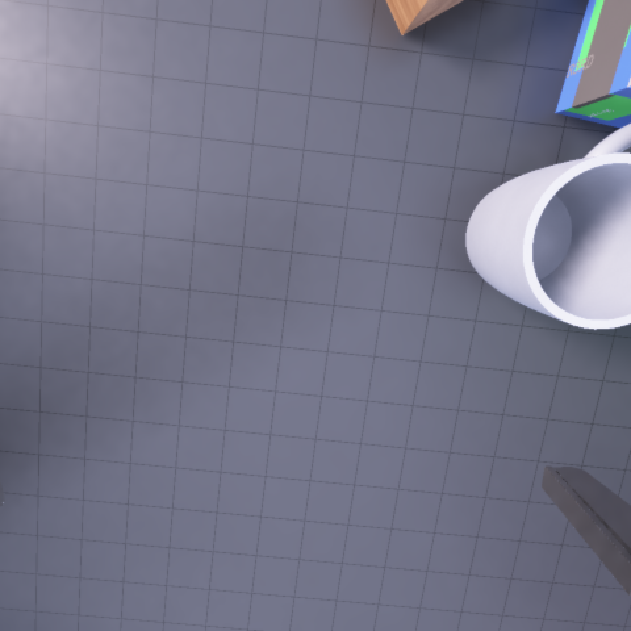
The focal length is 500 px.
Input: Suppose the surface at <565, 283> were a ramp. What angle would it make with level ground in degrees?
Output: 83
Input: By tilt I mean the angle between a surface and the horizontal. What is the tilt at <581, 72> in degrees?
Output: 90
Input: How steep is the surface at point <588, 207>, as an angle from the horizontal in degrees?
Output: 83
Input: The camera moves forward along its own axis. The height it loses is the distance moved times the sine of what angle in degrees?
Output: 78
